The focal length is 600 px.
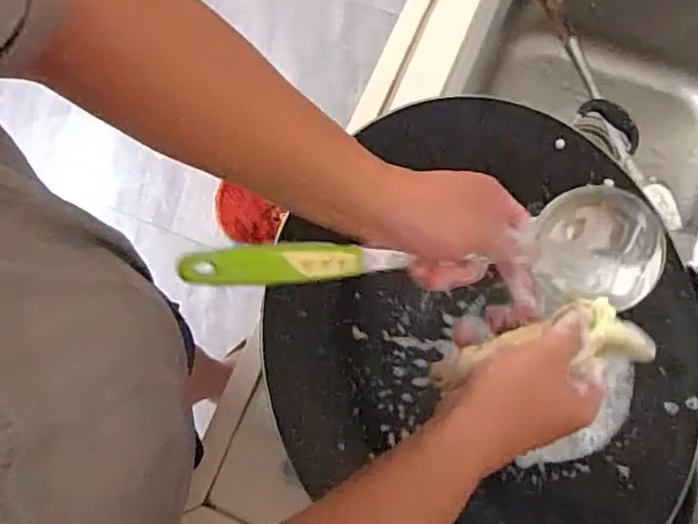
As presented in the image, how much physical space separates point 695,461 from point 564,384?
31.3cm

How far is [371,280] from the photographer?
23.90 inches

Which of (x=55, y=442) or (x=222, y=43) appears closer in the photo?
(x=55, y=442)

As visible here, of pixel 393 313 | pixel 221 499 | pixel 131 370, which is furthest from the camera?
pixel 393 313

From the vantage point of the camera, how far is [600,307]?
0.43 m

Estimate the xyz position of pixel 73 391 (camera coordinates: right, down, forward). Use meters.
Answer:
(-0.141, 0.066, 0.308)

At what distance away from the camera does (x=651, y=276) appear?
43.9cm

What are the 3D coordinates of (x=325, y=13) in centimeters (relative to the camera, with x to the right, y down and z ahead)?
(-6.3, -67.4, 163.9)

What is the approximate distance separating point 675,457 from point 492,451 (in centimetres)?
33.7

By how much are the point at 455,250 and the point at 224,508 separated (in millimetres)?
335

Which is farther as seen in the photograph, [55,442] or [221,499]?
[221,499]

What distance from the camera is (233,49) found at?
0.38 metres

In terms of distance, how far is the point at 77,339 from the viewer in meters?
0.32

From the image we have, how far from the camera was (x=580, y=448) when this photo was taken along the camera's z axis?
1.990ft

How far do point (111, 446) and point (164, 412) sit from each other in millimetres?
55

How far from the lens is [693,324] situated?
616 millimetres

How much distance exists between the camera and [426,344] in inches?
25.08

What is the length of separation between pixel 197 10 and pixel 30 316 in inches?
8.05

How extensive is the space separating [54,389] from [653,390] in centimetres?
56.5

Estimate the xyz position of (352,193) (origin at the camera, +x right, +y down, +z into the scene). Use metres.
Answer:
(0.002, -0.044, 0.387)

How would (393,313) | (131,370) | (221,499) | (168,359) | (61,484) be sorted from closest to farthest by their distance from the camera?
1. (61,484)
2. (131,370)
3. (168,359)
4. (221,499)
5. (393,313)

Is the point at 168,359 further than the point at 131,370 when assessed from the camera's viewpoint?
Yes

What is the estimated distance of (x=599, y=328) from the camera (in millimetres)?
411
